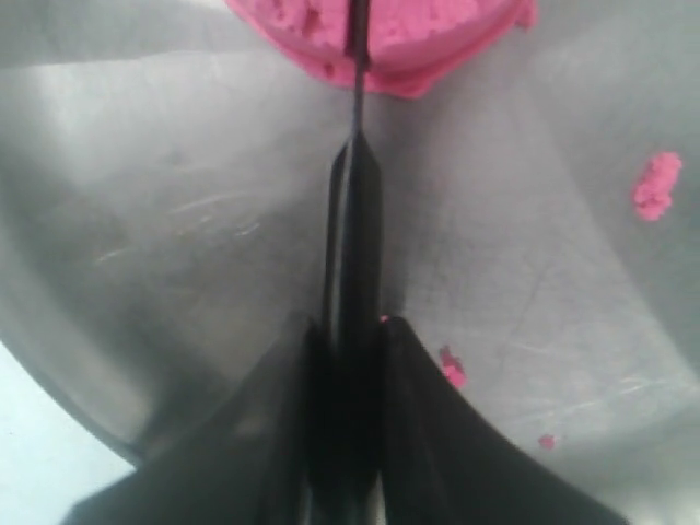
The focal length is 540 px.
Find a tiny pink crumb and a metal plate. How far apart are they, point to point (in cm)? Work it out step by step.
Tiny pink crumb: pixel (652, 190), depth ~ 12.0 cm
Metal plate: pixel (168, 148), depth ~ 12.3 cm
Offset across the image ~ 10.8 cm
Depth offset = 12.3 - 12.0 = 0.3 cm
Straight-line distance = sqrt(offset across the image**2 + depth offset**2) = sqrt(10.8**2 + 0.3**2) = 10.8 cm
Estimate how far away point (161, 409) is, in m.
0.135
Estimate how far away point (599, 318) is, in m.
0.126
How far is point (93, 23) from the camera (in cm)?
11.9
